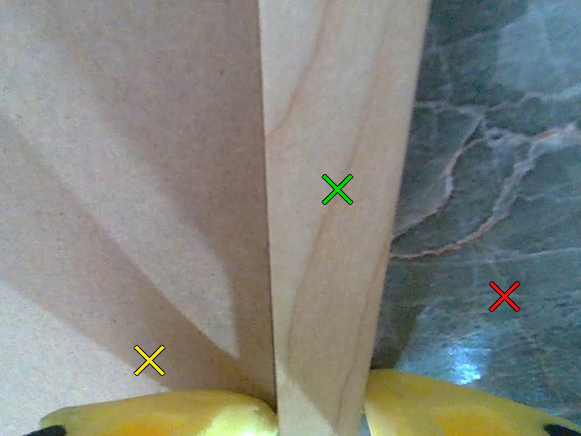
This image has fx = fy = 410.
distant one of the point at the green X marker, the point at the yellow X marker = The point at the yellow X marker
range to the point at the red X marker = 0.067 meters
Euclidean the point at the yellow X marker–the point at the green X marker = 0.057 meters
